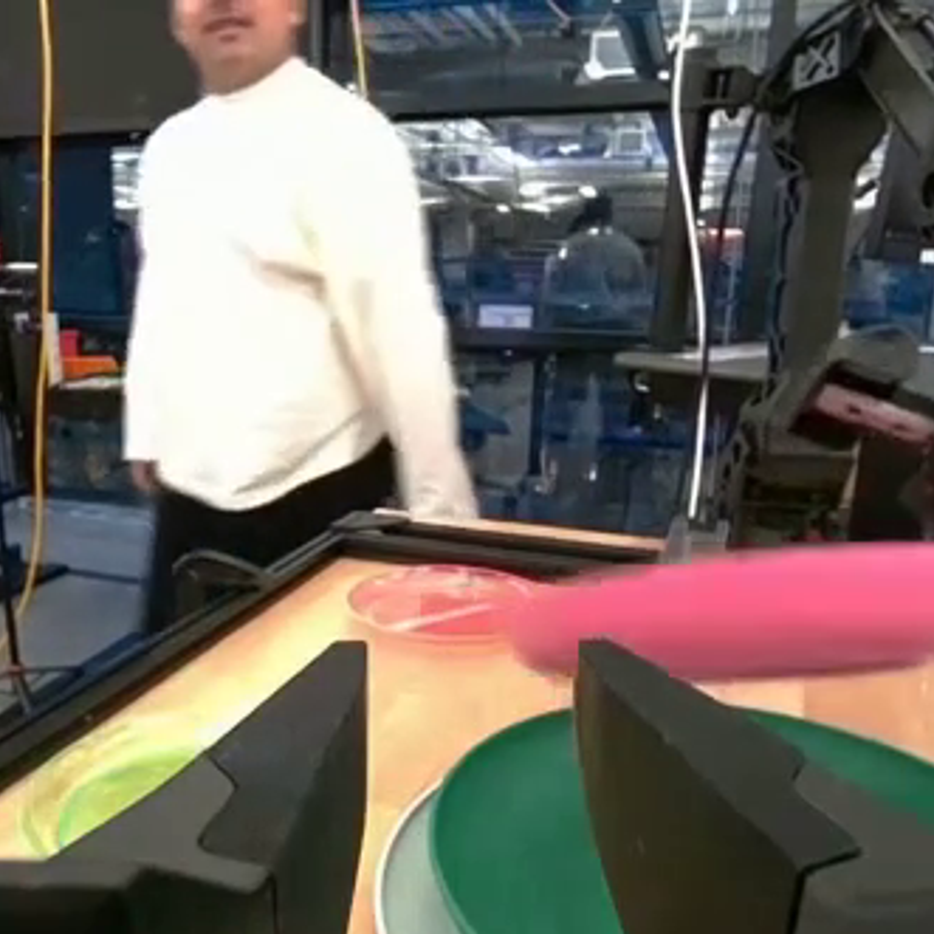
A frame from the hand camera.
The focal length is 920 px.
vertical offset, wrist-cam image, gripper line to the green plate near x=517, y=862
Down by 20.3 cm.
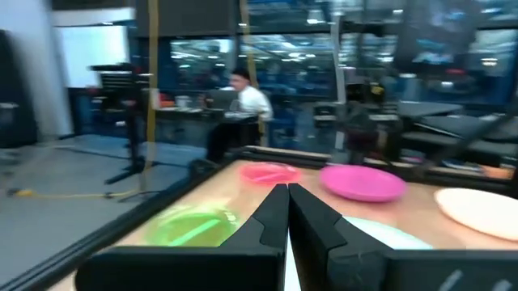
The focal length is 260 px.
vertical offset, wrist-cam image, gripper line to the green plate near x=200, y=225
Down by 21.9 cm.
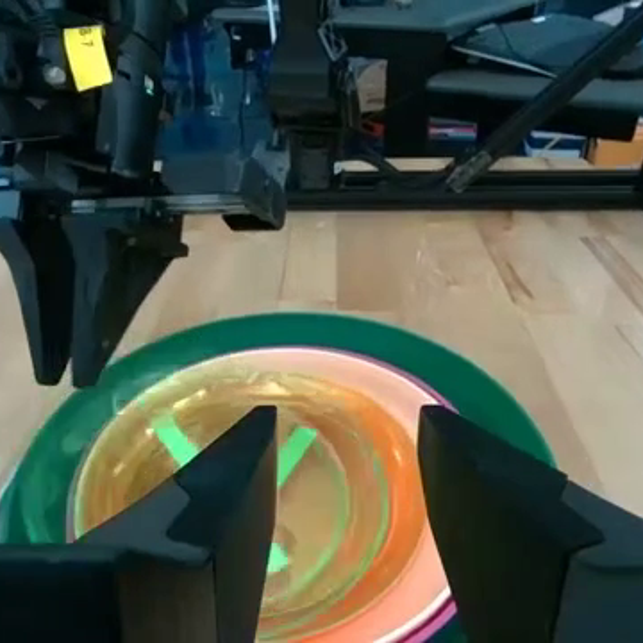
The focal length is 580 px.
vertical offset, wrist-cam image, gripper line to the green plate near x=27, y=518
Down by 10.7 cm.
